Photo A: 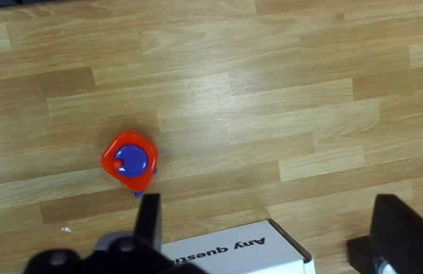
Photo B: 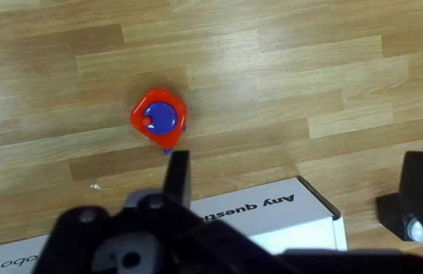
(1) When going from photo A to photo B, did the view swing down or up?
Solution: Down
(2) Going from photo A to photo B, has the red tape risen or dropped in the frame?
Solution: Risen
